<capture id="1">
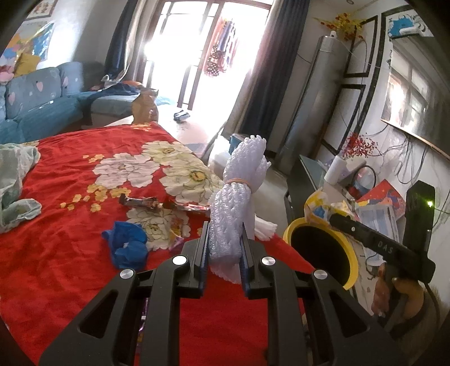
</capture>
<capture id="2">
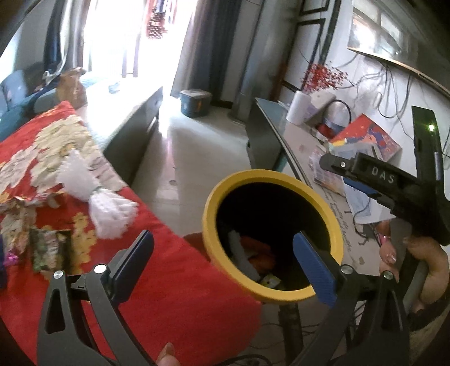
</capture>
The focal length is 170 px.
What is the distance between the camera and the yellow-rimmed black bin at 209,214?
0.26 meters.
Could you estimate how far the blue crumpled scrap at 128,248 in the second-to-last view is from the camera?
0.20 meters.
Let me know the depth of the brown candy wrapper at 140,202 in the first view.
0.28 meters.
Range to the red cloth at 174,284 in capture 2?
0.12 meters.
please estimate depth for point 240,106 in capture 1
1.95 meters.
